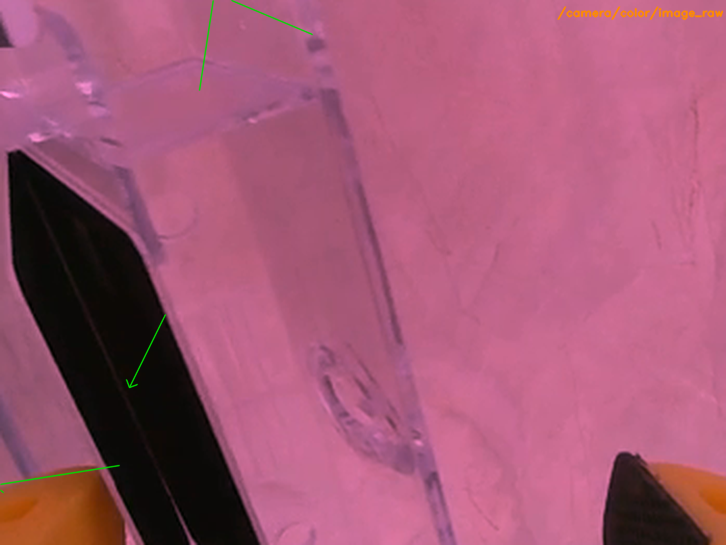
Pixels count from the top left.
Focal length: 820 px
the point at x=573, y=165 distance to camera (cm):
22
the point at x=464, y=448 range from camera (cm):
24
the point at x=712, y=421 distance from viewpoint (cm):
29
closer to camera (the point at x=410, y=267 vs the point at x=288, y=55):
point at x=288, y=55
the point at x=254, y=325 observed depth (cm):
20
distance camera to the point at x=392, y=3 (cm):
18
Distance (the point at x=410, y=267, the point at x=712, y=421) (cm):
14
